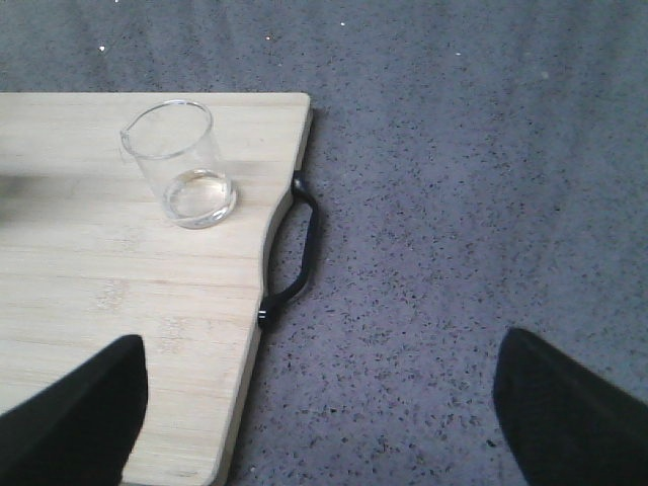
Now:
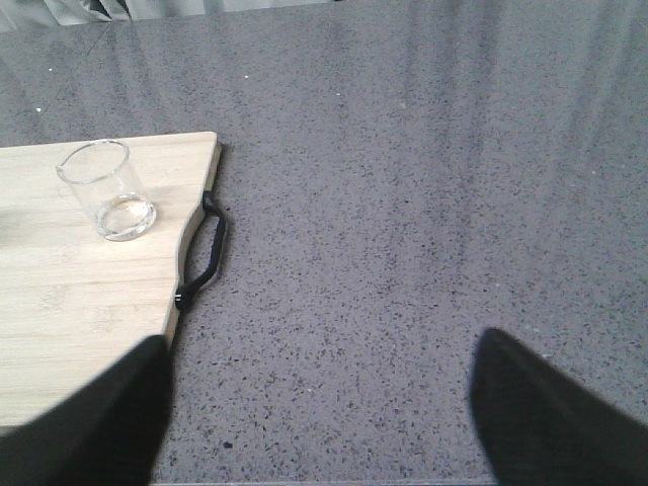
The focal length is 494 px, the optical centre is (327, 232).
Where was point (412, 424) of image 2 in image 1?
out of view
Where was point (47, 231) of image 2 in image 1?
[105, 205]
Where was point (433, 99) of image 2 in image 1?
[585, 70]
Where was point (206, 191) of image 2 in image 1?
[296, 172]
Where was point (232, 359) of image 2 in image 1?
[328, 409]
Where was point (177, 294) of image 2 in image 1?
[261, 310]
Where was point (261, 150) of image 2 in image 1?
[362, 120]
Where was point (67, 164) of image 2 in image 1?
[134, 129]
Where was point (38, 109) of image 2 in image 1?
[102, 48]
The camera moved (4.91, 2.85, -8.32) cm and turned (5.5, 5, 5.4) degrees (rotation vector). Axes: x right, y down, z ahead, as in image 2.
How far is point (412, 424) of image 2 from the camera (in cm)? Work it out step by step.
Match in image 1: out of view, so can't triangulate
Estimated depth ≈ 27.6 cm
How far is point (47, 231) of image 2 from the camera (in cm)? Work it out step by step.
Match in image 1: (105, 205)
Lens distortion: small
Corrected for the turn = (105, 205) rotated by (-5.5, -5, -5.4) degrees = (51, 276)
Shift in y = 276 - 231 = 45 px
Pixels from centre = 276 - 232 = 44 px
Depth = (focal length × move down - pixels from centre × move ahead) / shift = (494 × 2.85 - 44 × (-8.32)) / 45 = (1407.9 - (-366.08)) / 45 = 1773.98 / 45 = 39.4 cm
